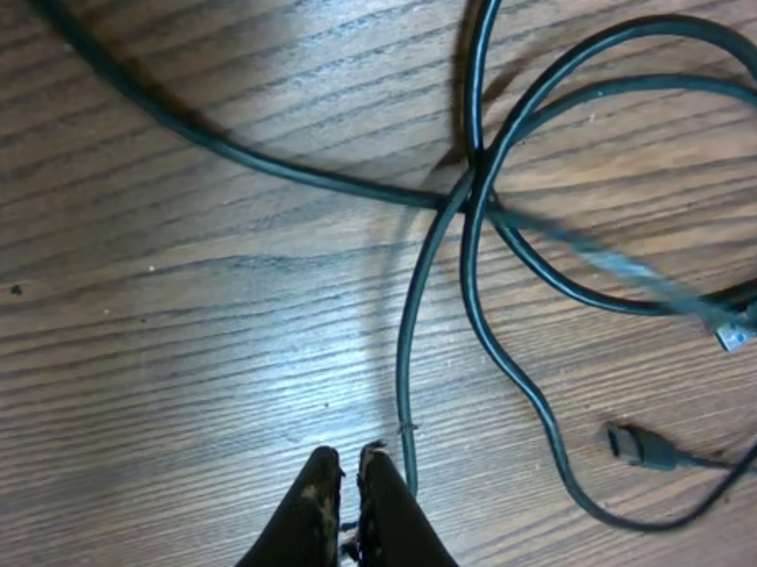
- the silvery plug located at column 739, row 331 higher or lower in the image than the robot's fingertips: Higher.
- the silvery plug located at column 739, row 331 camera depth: 0.212 m.
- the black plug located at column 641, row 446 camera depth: 0.224 m.
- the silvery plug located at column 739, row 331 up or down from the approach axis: Down.
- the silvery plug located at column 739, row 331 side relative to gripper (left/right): Right.
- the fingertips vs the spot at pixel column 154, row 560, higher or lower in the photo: Higher.
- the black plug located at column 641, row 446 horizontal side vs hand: Right.
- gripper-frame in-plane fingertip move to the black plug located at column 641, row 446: 0.121 m to the right; 0.086 m down.
